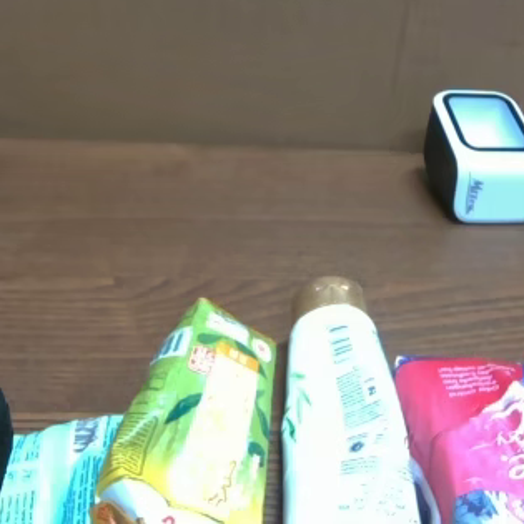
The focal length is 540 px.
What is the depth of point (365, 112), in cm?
61.7
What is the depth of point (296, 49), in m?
0.581
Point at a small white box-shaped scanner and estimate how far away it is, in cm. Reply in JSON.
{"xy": [484, 155], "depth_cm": 48.0}
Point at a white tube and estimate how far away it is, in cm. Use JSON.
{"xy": [346, 476], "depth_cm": 22.9}
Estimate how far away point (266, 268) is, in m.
0.419
